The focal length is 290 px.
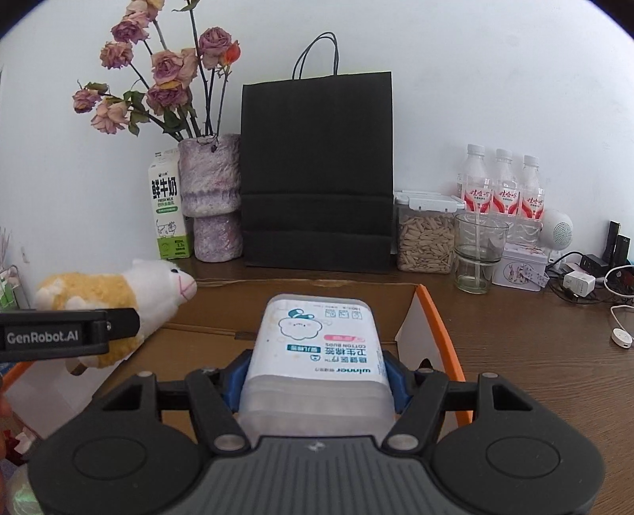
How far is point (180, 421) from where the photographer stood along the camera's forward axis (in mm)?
202

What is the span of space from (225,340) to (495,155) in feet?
1.79

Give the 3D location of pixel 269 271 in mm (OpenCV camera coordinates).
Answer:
(-84, -24, 505)

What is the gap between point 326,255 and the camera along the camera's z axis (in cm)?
49.0

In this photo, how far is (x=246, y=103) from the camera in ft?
1.38

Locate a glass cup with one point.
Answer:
[477, 254]

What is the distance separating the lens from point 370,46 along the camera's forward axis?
0.41 m

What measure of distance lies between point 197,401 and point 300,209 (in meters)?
0.43

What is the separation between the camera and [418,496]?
0.04 m

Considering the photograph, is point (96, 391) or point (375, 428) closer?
point (375, 428)

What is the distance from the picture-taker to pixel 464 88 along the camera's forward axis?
41.1 cm

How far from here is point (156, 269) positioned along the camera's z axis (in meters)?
0.20

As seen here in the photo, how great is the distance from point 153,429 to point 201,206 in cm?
49.8

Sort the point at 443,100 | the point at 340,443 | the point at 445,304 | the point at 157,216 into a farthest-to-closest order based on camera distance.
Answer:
the point at 157,216 > the point at 443,100 > the point at 445,304 > the point at 340,443

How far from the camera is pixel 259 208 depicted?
1.581 feet

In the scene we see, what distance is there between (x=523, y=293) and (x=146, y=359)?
21.39 inches

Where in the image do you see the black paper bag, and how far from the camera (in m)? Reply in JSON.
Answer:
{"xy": [317, 171], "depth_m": 0.441}

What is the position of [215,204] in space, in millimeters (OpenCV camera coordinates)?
(-182, -146, 491)

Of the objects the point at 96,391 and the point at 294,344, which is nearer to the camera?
the point at 294,344
